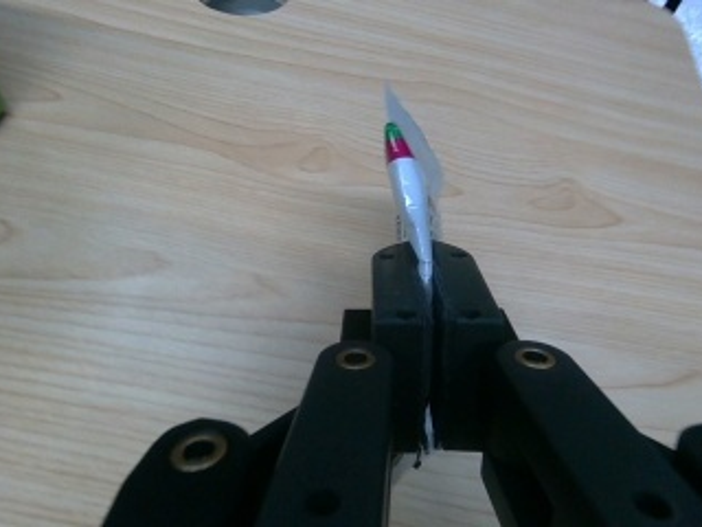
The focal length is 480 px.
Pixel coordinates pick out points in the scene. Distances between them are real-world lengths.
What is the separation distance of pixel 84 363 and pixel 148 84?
0.404 feet

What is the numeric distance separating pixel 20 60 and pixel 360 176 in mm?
152

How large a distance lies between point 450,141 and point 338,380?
0.16 m

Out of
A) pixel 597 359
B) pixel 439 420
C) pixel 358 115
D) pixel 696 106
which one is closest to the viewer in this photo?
pixel 439 420

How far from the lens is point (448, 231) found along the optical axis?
0.18 metres

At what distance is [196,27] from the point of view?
0.23 m

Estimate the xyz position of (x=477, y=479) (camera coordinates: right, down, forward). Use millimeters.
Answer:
(36, 61, 133)

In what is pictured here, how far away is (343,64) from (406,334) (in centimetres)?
18.0

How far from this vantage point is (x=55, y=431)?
12.9 centimetres

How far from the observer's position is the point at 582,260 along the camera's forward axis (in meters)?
0.18

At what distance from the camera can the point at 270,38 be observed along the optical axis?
9.05 inches

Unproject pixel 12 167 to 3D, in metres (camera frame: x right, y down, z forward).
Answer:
(-0.121, -0.034, 0.174)

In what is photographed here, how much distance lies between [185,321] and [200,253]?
2.5cm

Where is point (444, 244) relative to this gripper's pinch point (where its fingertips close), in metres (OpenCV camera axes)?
(0.009, -0.013, 0.001)

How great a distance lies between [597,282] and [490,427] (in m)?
0.12

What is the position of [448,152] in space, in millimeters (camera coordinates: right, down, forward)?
(42, -47, 202)

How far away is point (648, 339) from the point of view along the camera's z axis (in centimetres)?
16.3

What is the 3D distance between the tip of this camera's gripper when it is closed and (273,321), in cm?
5.6

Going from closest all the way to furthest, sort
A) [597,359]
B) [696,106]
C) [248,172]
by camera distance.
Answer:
[597,359], [248,172], [696,106]

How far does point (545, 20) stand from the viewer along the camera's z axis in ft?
0.88

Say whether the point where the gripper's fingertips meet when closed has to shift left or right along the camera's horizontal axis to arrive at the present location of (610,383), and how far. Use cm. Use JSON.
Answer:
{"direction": "right", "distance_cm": 7.2}

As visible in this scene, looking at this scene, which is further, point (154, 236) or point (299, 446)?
point (154, 236)

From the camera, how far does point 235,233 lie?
168mm

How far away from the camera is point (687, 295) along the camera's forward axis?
175 mm

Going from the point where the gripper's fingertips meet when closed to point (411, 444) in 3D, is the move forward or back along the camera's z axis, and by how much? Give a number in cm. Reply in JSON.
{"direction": "back", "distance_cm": 3.0}

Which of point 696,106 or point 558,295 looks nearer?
point 558,295

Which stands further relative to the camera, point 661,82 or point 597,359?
point 661,82
